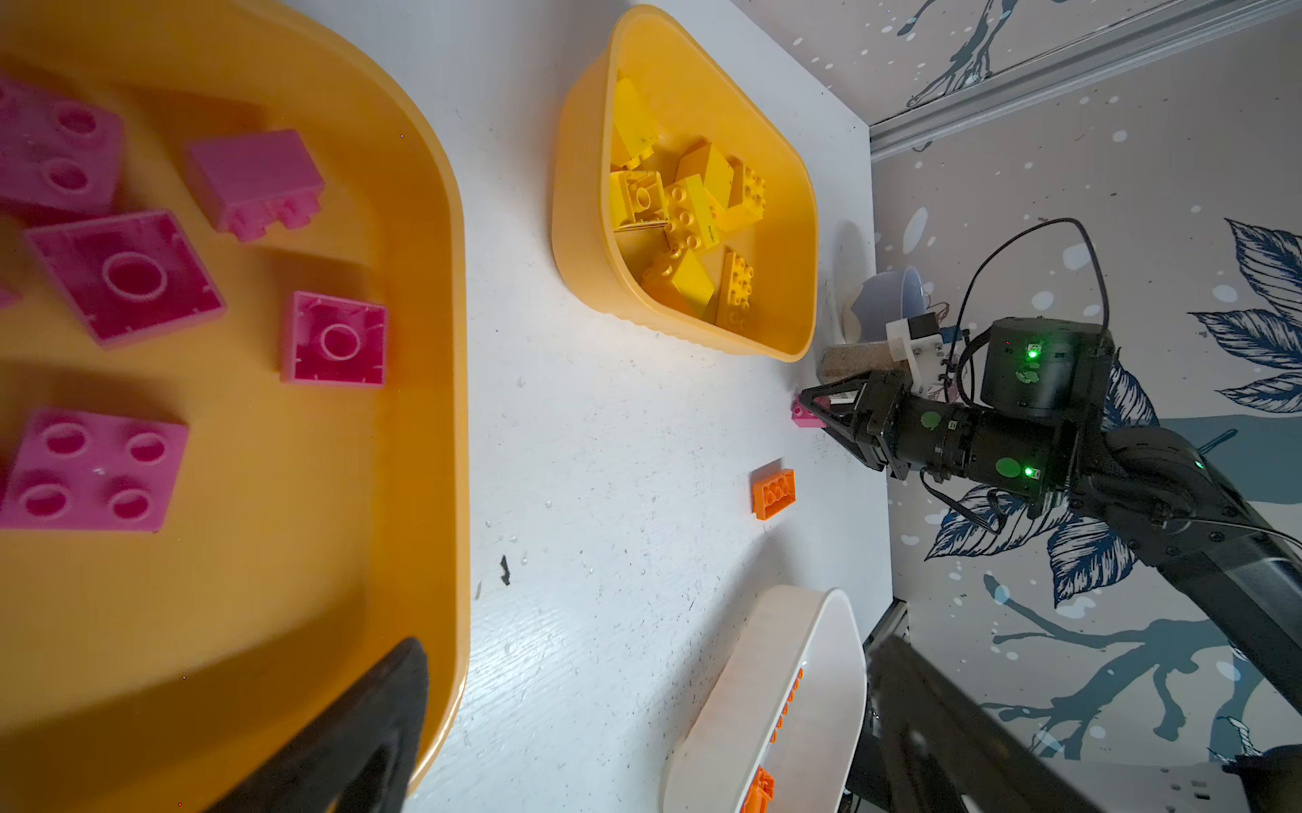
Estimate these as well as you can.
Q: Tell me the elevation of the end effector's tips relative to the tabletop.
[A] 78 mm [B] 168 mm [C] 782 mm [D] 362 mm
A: B
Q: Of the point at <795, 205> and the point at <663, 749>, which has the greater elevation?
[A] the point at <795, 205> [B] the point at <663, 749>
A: A
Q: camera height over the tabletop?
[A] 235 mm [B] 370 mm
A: A
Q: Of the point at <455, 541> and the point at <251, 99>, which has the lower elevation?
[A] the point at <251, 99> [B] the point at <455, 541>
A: A
